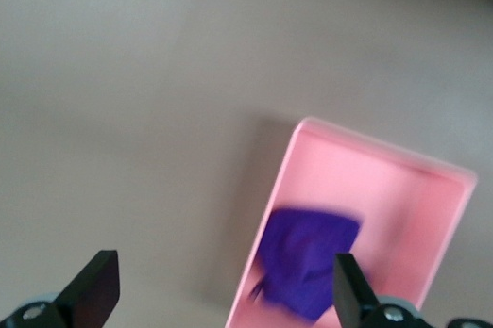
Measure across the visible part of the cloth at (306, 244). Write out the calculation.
Actual size ≈ 16.6 cm
Opposite edges: (283, 308), (319, 209)
Size in the image = √((319 - 283)² + (308 - 209)²) = 105 px
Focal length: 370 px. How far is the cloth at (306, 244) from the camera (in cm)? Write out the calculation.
Distance from the camera = focal length · actual size / size in the image = 370 · 16.6 / 105 = 58.5 cm
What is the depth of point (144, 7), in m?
0.550
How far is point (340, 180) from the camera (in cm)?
57.6
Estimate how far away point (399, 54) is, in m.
0.553
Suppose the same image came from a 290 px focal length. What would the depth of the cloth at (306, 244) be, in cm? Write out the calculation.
Distance from the camera = focal length · actual size / size in the image = 290 · 16.6 / 105 = 45.8 cm
